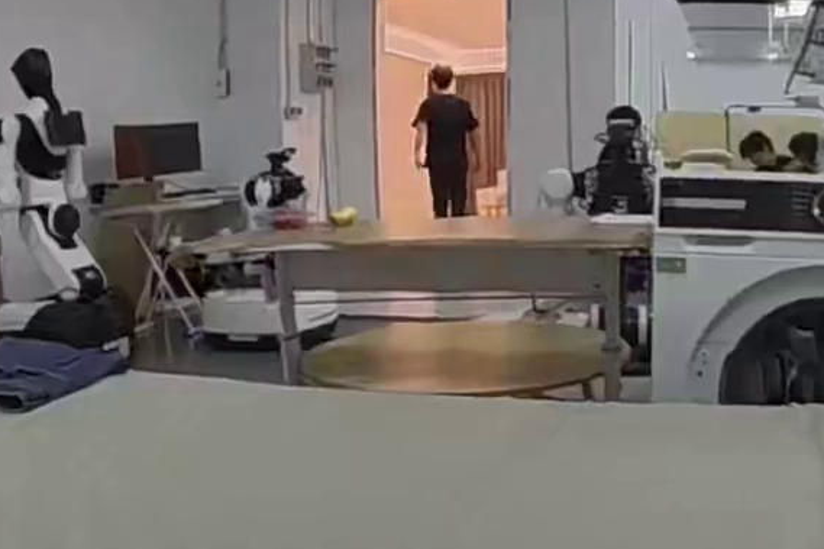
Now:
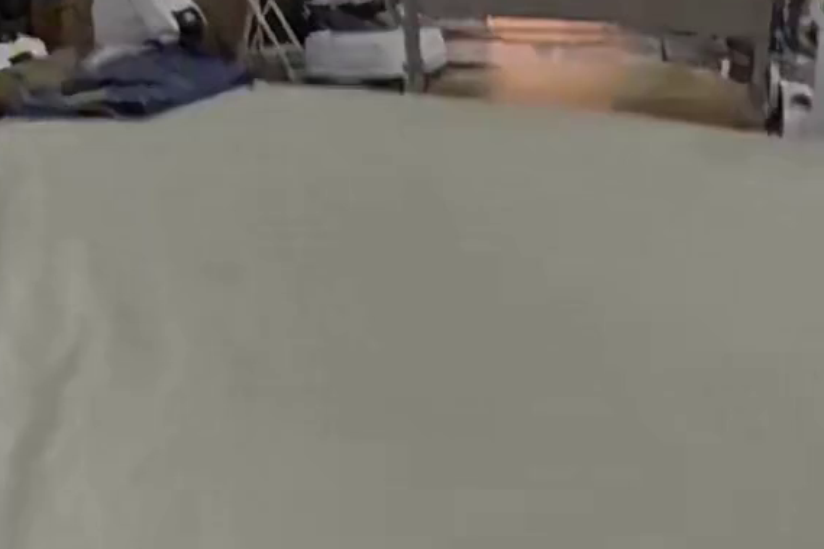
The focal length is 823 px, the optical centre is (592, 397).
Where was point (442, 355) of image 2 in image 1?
out of view
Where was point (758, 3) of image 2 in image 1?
[601, 262]
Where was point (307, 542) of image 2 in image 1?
out of view
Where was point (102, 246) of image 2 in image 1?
out of view
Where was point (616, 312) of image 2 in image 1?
out of view
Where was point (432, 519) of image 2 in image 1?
out of view
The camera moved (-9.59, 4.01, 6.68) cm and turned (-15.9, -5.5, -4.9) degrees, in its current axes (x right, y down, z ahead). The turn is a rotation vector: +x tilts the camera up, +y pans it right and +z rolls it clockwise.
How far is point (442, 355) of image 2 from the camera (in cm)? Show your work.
In image 1: out of view, so can't triangulate
Depth ≈ 41.7 cm
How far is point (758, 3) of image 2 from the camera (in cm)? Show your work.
In image 1: (601, 262)
Lens distortion: too large to triangulate
Depth ≈ 133.7 cm
